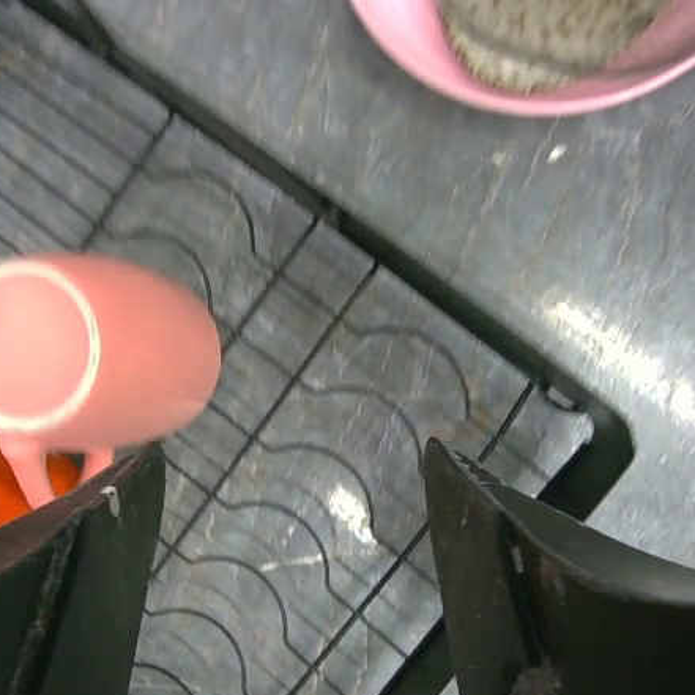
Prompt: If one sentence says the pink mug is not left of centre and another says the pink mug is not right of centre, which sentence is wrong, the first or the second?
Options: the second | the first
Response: the first

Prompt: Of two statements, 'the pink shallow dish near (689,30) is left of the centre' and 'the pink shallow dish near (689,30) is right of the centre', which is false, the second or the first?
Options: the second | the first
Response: the first

